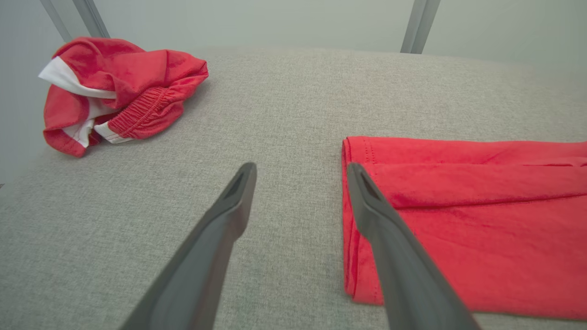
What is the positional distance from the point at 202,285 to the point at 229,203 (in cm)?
2.8

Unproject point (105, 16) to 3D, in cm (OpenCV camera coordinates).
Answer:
(-52.9, -41.8, 60.5)

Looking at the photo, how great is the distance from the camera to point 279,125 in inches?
8.74

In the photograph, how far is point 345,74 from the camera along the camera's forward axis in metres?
0.293

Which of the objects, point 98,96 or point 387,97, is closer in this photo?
point 98,96

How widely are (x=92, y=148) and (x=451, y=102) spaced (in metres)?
0.370

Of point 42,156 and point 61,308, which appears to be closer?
point 61,308

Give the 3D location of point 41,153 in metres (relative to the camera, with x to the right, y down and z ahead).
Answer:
(-0.244, -0.011, 0.210)

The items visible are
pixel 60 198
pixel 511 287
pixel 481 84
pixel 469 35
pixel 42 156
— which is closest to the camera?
pixel 511 287

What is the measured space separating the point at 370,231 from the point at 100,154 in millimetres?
240

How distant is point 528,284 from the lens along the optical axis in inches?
4.98

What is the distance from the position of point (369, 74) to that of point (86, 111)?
30.3 cm

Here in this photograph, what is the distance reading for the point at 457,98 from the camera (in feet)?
0.827

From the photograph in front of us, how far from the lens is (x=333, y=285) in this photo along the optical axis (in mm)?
137

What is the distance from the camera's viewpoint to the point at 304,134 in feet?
0.700

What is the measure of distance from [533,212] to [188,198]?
0.245 meters

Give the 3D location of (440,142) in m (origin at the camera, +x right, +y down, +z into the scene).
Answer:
(0.124, -0.019, 0.190)

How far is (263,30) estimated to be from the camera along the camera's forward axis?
0.613m

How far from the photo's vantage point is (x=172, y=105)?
21.7 cm

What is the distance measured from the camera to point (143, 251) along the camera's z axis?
0.150 metres

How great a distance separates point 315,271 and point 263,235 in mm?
40

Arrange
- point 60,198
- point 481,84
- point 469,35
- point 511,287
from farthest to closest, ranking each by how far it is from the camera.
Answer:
point 469,35
point 481,84
point 60,198
point 511,287
